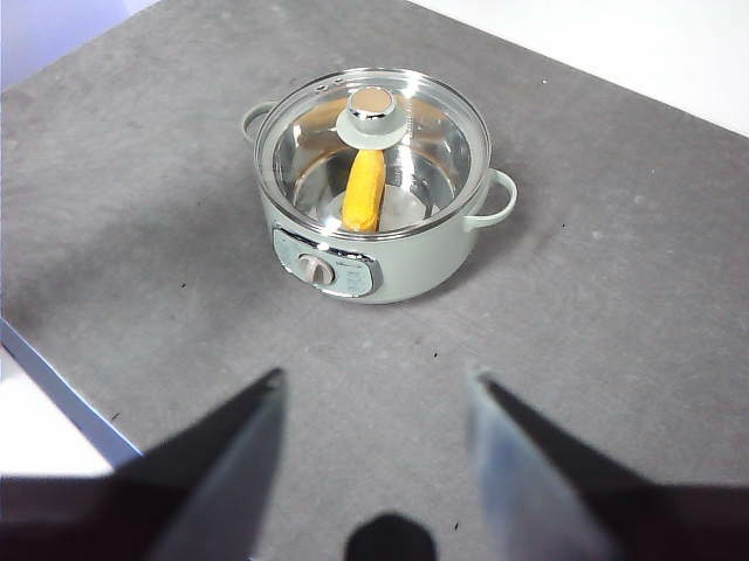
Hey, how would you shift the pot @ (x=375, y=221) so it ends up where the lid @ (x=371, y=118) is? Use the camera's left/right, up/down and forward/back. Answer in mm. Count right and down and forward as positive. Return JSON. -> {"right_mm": -2, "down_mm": -82, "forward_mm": -92}
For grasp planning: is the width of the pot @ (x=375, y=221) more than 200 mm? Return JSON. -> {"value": true}
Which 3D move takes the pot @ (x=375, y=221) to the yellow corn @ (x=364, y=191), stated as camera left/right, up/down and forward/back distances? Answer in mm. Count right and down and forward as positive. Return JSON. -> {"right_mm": -11, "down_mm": -33, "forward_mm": 0}
